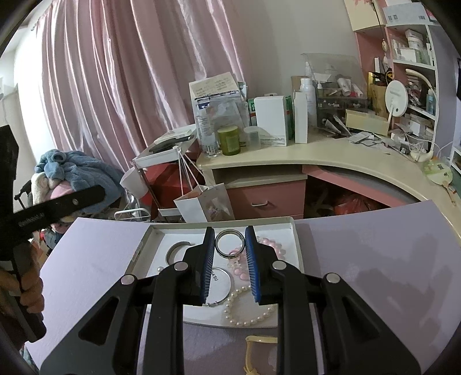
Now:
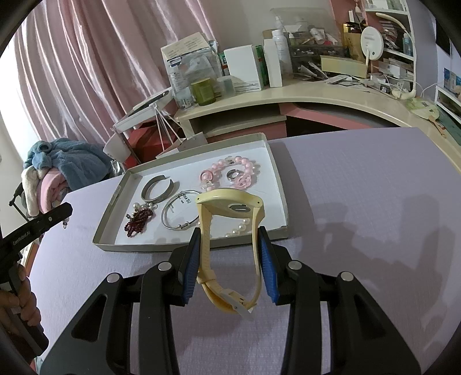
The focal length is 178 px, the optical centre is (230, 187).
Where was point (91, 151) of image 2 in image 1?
[106, 172]
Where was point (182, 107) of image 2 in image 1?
[206, 153]
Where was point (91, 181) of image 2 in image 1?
[102, 202]
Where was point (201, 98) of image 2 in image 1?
[226, 148]
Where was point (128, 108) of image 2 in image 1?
[149, 138]
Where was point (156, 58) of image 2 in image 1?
[183, 90]
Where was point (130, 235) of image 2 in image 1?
hidden
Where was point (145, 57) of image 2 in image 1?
[172, 88]
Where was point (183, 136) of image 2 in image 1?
[204, 183]
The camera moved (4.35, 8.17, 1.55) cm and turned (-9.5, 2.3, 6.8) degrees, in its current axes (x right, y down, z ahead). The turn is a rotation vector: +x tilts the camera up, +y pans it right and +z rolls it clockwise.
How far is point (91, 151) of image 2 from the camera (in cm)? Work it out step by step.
Same point in image 1: (106, 172)
Lens distortion: too large to triangulate
Depth ≈ 91.3 cm
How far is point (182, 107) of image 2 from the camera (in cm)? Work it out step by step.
Same point in image 1: (206, 153)
Lens distortion: too large to triangulate
Depth ≈ 61.4 cm
